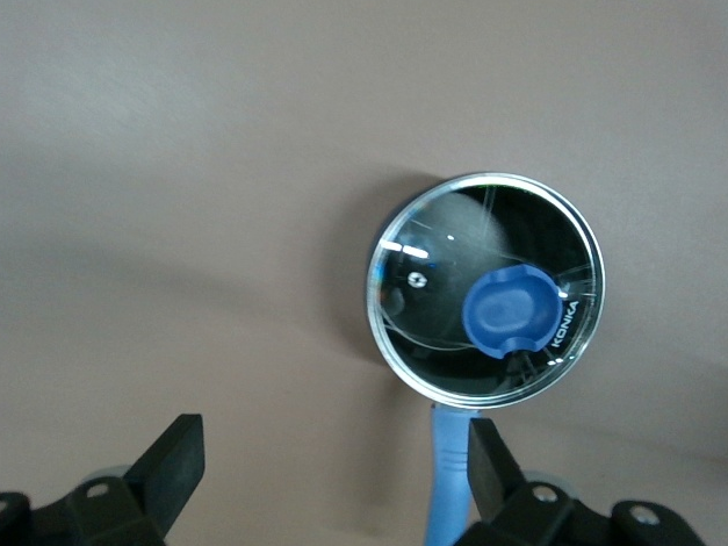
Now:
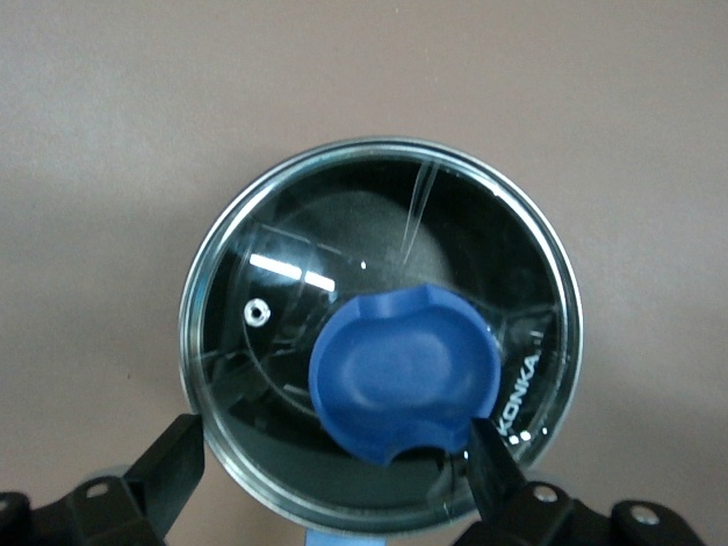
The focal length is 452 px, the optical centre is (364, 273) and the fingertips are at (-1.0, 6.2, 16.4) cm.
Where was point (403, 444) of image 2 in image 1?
[508, 348]
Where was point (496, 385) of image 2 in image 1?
[559, 316]
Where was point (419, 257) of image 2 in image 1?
[491, 237]
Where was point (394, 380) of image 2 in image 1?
[504, 315]
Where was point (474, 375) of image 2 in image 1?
[547, 311]
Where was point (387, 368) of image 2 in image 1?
[501, 309]
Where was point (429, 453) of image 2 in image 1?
[519, 354]
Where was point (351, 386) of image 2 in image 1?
[481, 318]
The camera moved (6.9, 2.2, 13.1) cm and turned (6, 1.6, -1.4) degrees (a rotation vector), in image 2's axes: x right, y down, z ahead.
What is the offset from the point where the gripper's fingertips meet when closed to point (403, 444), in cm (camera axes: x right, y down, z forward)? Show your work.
In image 1: (508, 348)
Lens distortion: small
With the camera's turn undone = (508, 348) rotated by (-6, -1.6, 1.4) degrees = (495, 400)
Parallax in x = 495 - 403 = 92 px
Pixels from centre = 495 - 364 = 131 px
Depth = (focal length * move right - pixels from centre * move ahead) / parallax = (452 * 6.9 - 131 * 13.1) / 92 = (3118.8 - 1716.1) / 92 = 1402.7 / 92 = 15.2 cm
Right of the camera = (x - centre x) * depth / focal length = (403 - 364) * 15.2 / 452 = 1.3 cm
Down from the camera = (y - centre y) * depth / focal length = (444 - 273) * 15.2 / 452 = 5.8 cm
Offset = (right, down, depth) - fingertips = (1.3, 5.8, 15.2) - (-1.0, 6.2, 16.4) = (2.3, -0.4, -1.2) cm
Is that point where the fingertips would close? maybe
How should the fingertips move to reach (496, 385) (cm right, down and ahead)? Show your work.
In image 1: (559, 316)
Lens distortion: small
With the camera's turn undone = (559, 316) rotated by (-6, -1.6, 1.4) degrees = (545, 368)
Parallax in x = 545 - 496 = 49 px
Pixels from centre = 545 - 364 = 181 px
Depth = (focal length * move right - pixels from centre * move ahead) / parallax = (452 * 6.9 - 181 * 13.1) / 49 = (3118.8 - 2371.1) / 49 = 747.7 / 49 = 15.3 cm
Right of the camera = (x - centre x) * depth / focal length = (496 - 364) * 15.3 / 452 = 4.5 cm
Down from the camera = (y - centre y) * depth / focal length = (385 - 273) * 15.3 / 452 = 3.8 cm
Offset = (right, down, depth) - fingertips = (4.5, 3.8, 15.3) - (-1.0, 6.2, 16.4) = (5.5, -2.4, -1.1) cm
Is that point where the fingertips would close? no
